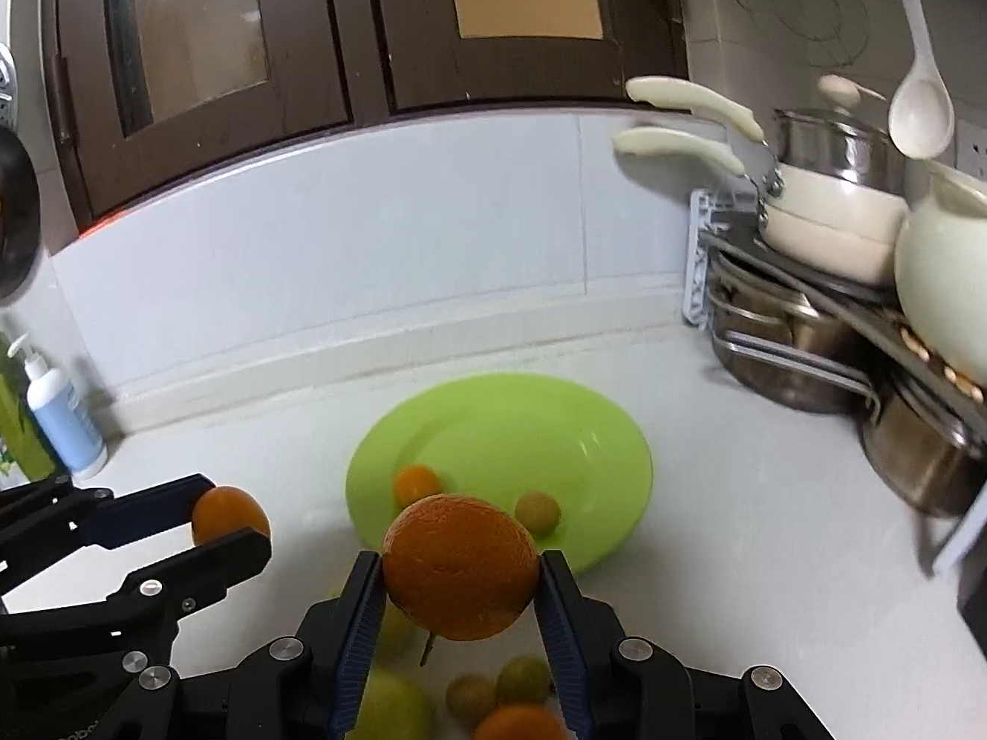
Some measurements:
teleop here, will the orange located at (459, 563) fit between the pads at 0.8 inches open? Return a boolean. False
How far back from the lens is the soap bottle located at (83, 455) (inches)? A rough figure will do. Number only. 16
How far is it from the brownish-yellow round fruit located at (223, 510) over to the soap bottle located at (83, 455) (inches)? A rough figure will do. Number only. 17
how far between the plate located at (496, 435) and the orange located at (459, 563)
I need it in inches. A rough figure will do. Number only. 11
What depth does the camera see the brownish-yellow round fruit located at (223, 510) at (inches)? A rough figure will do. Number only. 6
